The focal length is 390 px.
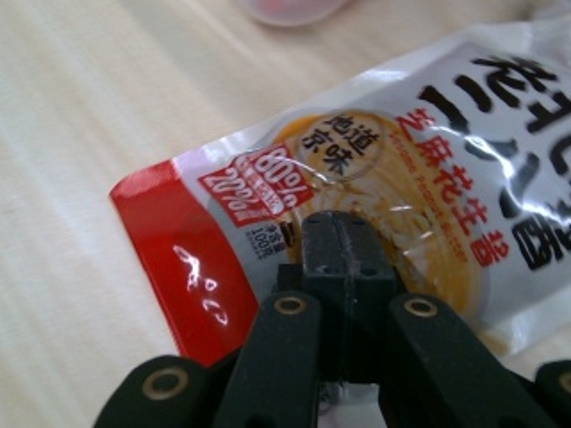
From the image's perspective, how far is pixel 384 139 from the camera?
10.0cm

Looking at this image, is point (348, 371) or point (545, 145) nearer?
point (348, 371)

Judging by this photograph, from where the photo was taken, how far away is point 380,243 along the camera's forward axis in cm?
8.4

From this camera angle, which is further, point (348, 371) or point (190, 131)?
point (190, 131)

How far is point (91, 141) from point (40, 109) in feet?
0.078

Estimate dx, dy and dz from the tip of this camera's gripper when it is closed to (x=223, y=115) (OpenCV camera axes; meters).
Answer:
(-0.032, -0.040, 0.018)

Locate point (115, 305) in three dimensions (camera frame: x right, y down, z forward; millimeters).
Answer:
(-50, 27, 116)

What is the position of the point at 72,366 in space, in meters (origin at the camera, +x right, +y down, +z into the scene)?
(-0.061, 0.044, 0.112)

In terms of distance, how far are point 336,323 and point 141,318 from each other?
6.6 centimetres

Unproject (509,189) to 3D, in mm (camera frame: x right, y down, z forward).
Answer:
(63, -7, 107)

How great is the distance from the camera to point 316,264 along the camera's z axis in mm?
76

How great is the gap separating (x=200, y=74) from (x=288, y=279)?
0.086 meters

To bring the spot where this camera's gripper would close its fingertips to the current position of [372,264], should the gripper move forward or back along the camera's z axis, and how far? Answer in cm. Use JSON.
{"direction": "back", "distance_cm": 3.6}

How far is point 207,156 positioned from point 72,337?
6.6cm

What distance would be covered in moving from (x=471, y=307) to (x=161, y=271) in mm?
78

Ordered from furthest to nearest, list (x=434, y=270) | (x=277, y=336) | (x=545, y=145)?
1. (x=545, y=145)
2. (x=434, y=270)
3. (x=277, y=336)

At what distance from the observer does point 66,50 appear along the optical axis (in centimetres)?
14.1

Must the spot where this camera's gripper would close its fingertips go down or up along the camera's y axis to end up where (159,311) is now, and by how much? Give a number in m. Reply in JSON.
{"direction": "down", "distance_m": 0.021}

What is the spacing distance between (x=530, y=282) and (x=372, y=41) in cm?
9.3

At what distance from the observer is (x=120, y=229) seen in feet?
0.400

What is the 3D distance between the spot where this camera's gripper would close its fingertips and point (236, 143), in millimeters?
40

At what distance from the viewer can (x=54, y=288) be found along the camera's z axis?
4.65 inches

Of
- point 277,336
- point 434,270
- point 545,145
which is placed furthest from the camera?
point 545,145

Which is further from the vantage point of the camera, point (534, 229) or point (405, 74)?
point (405, 74)

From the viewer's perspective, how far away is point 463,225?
0.304 ft

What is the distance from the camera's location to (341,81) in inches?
5.16

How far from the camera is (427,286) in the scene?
0.090 metres
